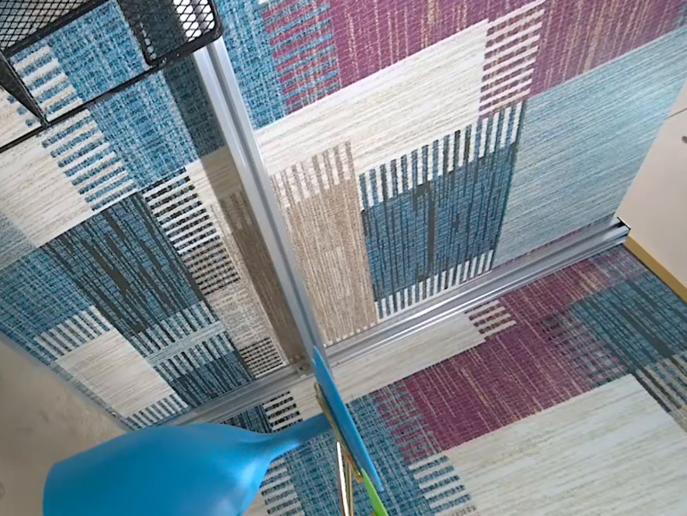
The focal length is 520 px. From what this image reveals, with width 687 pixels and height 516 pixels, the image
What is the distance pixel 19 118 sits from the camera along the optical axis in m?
0.445

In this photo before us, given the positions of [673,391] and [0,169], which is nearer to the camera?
[0,169]

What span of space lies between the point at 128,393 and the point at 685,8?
896mm

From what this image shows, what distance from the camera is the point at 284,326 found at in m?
0.946

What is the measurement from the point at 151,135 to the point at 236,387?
0.623 metres

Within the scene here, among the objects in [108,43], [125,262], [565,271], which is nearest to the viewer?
[108,43]

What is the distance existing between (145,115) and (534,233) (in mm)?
752

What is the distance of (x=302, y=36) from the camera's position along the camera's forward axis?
0.541m

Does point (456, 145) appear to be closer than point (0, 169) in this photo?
No

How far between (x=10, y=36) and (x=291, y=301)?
507 mm

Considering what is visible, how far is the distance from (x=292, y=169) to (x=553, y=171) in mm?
436

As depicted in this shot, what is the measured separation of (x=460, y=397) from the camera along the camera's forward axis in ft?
3.366

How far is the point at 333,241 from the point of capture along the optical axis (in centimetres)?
81.9

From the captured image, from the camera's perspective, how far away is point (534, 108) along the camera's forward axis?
78.8cm

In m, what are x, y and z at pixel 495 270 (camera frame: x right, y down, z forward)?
(0.251, 0.023, 1.109)

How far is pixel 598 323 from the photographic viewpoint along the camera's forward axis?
1076mm

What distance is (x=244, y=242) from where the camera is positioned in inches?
29.07

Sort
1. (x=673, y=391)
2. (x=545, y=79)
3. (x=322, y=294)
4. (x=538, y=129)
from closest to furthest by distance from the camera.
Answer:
(x=545, y=79) → (x=538, y=129) → (x=322, y=294) → (x=673, y=391)

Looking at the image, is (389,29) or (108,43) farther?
(389,29)

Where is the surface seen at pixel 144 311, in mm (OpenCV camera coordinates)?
(-298, 76, 741)

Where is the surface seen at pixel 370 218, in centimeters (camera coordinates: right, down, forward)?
(2.8, -5.3, 81.9)

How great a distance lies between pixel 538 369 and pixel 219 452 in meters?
0.854

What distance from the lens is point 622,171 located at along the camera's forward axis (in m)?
1.019
